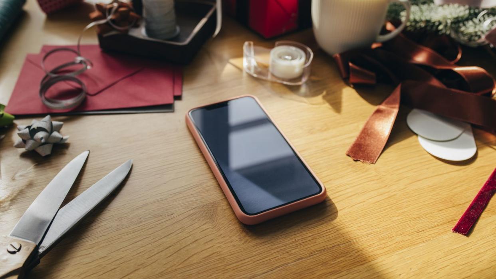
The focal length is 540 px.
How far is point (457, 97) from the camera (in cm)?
56.8
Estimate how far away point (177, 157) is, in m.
0.53
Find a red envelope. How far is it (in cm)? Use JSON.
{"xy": [99, 82], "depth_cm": 60.9}
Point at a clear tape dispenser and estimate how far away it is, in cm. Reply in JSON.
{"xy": [278, 62], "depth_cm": 61.2}
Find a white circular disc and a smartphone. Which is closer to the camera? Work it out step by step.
White circular disc: pixel (434, 125), depth ≈ 56.6 cm
Smartphone: pixel (253, 159), depth ≈ 51.0 cm
Comparison: 51.0 < 56.6
Closer: smartphone
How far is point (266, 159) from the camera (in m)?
0.51
